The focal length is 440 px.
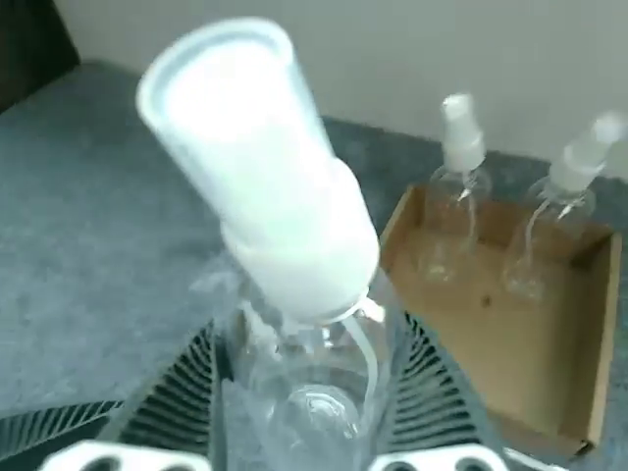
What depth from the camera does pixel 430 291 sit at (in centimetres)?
33.8

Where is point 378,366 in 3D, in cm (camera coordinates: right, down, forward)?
(1.3, 3.1, 10.6)

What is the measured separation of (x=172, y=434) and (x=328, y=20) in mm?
419

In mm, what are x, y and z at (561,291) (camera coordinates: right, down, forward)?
(175, 41, 327)

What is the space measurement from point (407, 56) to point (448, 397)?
0.380 m

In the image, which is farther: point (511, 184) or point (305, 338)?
point (511, 184)

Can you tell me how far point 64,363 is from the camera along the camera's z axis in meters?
0.331

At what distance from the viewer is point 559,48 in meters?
0.343

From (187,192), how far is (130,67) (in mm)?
292

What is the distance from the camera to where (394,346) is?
0.108 meters

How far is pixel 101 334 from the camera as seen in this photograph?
34.4 centimetres

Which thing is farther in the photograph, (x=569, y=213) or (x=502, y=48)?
(x=502, y=48)

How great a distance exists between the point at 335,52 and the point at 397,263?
22.9 centimetres

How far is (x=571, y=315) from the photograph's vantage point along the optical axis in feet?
1.031

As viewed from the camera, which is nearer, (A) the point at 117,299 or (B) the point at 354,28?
(A) the point at 117,299

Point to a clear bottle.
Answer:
(299,388)

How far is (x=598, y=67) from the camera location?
34.0cm

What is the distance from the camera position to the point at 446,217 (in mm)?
328
